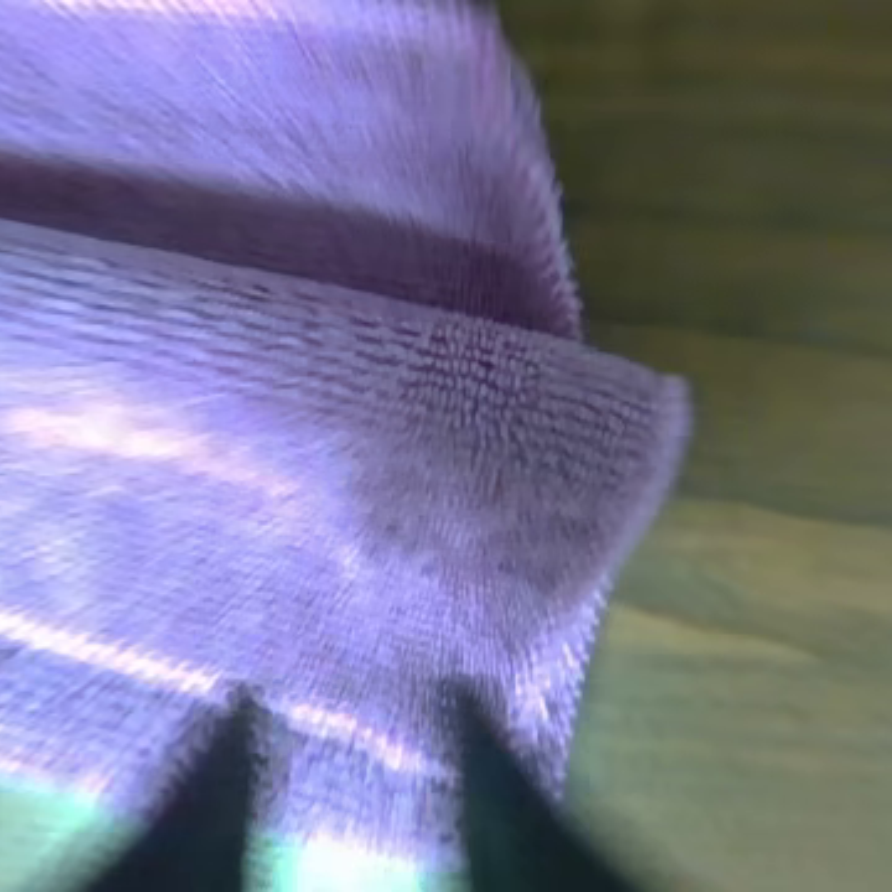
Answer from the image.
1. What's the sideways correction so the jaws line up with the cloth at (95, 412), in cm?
left by 4.2 cm
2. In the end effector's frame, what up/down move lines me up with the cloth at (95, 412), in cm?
up by 2.0 cm
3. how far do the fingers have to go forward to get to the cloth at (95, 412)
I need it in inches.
about 2.0 in
